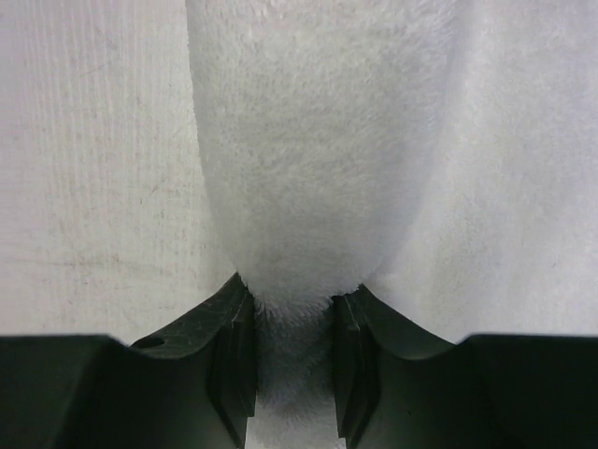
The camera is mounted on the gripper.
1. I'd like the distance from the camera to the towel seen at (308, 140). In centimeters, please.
Seen from the camera, the towel seen at (308, 140) lies at a depth of 9.1 centimetres.
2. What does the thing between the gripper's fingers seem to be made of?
Soft, fuzzy fabric
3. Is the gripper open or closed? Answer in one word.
Closed
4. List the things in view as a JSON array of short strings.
["white-grey fabric", "black gripper fingers", "pale surface"]
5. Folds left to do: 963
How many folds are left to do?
There are 963 folds left to do.
